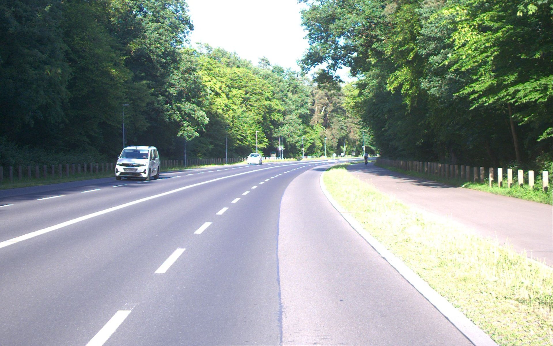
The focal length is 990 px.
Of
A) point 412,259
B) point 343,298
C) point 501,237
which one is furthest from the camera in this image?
point 501,237

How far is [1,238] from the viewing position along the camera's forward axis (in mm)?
16573

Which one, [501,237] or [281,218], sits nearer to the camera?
[501,237]

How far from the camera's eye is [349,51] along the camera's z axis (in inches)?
2767

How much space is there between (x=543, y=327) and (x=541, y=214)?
15.0m

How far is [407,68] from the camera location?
50.8 meters

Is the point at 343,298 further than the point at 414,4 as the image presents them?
No

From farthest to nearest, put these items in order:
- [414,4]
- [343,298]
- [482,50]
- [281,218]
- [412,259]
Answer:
[414,4]
[482,50]
[281,218]
[412,259]
[343,298]

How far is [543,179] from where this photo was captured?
34.6m

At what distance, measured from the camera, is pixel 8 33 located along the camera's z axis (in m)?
39.3

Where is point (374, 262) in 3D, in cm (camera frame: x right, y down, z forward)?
(141, 129, 1388)

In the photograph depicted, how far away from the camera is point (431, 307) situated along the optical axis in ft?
32.3

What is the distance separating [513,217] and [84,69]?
177 ft

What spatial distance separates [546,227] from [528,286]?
897 centimetres

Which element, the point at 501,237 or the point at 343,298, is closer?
the point at 343,298

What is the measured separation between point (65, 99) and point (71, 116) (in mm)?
8578

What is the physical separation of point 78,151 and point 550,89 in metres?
45.2

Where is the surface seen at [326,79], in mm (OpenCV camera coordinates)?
(3753, -6469, 71291)

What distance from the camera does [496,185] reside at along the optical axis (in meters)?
37.4

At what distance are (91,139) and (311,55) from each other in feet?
61.0

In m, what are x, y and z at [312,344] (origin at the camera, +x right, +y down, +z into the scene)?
(0.31, 1.39, 7.89)

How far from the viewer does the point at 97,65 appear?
72.1 m

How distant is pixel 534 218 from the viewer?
22095mm
